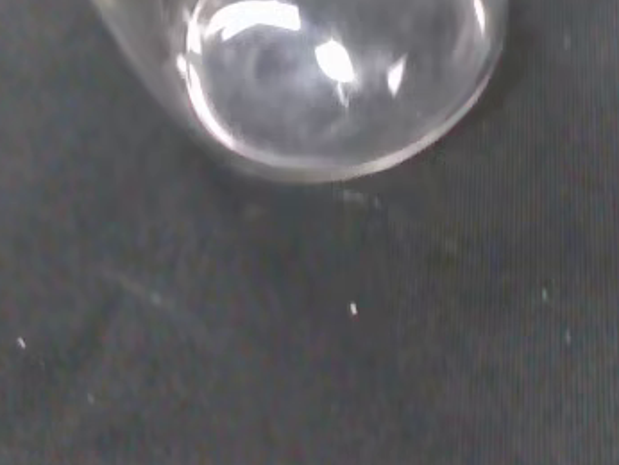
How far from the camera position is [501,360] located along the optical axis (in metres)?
0.158

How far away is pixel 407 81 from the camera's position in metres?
0.169

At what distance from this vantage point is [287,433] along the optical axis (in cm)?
15.9

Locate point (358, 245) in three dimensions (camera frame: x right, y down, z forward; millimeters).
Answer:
(8, 2, 171)

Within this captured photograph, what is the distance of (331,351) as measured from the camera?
0.164 metres

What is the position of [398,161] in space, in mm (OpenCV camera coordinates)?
(14, -11, 176)

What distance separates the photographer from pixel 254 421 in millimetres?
161

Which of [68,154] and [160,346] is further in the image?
[68,154]

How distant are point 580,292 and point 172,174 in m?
0.070

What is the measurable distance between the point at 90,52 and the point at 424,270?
7.7cm

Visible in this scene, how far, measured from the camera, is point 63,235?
183 mm

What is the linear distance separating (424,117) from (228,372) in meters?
0.051

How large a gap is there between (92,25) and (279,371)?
7.9 cm

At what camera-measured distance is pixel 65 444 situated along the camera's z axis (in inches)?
6.51

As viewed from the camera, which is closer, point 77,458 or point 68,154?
point 77,458

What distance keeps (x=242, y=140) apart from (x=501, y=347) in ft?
0.175

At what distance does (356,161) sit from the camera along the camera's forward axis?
175 millimetres

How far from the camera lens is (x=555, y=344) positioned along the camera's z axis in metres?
0.157

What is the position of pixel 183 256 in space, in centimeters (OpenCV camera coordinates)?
(-2.0, 0.4, 17.6)

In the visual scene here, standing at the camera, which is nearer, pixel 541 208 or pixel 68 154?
pixel 541 208
